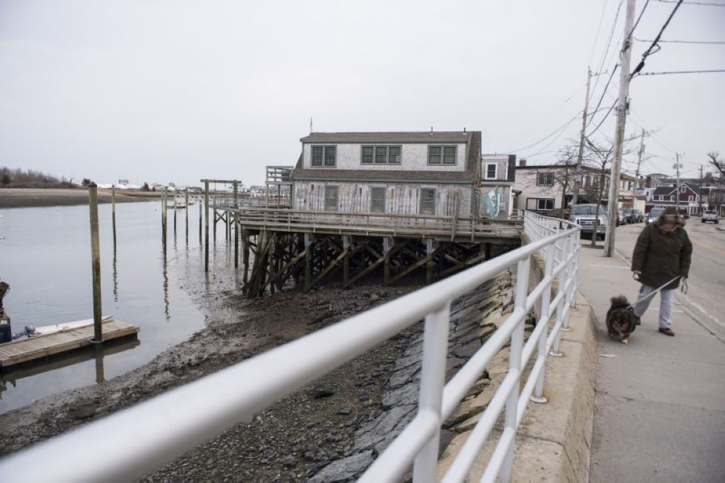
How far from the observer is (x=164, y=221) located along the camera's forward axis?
3575 centimetres

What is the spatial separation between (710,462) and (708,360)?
94.8 inches

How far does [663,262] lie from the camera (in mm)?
5996

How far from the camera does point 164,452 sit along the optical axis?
53 centimetres

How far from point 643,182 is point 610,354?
8564 centimetres

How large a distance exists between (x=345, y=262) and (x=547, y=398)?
15484 millimetres

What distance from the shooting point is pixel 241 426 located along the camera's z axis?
7457 mm

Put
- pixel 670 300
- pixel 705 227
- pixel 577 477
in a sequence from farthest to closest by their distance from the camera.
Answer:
pixel 705 227, pixel 670 300, pixel 577 477

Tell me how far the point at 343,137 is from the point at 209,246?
18.1 metres

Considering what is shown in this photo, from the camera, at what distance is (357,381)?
8.88 meters

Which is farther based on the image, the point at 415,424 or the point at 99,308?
the point at 99,308

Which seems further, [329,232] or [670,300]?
[329,232]

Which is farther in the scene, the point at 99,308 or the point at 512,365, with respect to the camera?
the point at 99,308

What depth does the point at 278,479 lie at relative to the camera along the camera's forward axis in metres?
5.93

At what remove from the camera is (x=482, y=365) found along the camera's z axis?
1.62 m

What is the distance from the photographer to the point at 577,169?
2367 centimetres

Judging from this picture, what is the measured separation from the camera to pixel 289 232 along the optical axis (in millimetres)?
20016

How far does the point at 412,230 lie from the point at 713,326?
12.4m

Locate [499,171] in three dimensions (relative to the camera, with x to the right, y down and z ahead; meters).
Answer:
(10.53, -5.39, 34.94)

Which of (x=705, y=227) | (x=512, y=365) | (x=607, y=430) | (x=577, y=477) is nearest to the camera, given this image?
(x=512, y=365)

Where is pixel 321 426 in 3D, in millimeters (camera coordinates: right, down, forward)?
(-645, 2922, 7176)

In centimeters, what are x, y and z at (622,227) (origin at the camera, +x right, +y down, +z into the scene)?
(1932, -108, 3388)

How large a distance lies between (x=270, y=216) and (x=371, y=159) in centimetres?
793
